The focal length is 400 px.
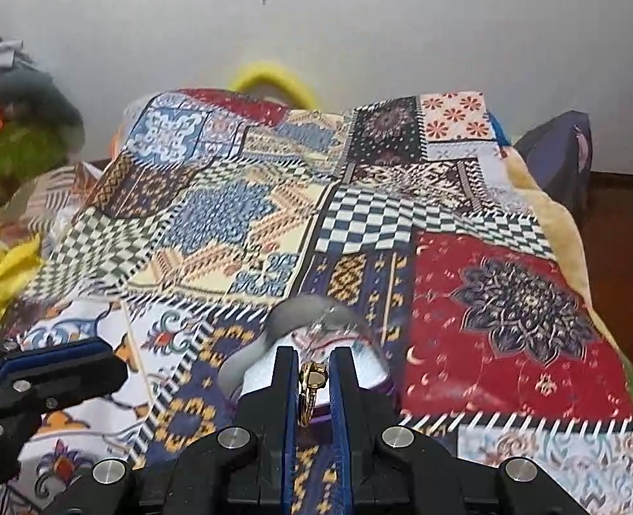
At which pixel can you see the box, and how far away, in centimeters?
(248, 365), 24.1 centimeters

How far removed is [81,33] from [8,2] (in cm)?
50.7

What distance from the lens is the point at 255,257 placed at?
358 millimetres

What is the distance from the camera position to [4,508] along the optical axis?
150 mm

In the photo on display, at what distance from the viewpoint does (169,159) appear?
63.5cm

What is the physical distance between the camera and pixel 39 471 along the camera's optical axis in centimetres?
17.2

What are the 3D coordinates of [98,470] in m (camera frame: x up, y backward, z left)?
(-0.042, -0.062, 0.043)

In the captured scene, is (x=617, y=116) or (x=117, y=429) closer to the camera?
(x=117, y=429)

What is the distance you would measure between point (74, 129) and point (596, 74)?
2.256 meters

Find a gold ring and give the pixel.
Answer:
(313, 384)

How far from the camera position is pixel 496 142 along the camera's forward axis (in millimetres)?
632

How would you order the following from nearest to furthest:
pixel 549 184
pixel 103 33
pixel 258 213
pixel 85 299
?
pixel 85 299, pixel 258 213, pixel 549 184, pixel 103 33

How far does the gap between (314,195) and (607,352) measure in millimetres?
319

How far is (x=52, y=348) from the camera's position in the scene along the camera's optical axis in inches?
5.67

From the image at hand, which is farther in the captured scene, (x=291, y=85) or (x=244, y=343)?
(x=291, y=85)

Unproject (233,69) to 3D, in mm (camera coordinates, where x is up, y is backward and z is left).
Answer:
(707, -1364, 309)

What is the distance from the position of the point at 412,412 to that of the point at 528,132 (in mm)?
1457

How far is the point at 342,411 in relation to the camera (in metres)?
0.089

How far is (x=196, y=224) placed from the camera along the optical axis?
41.4 centimetres
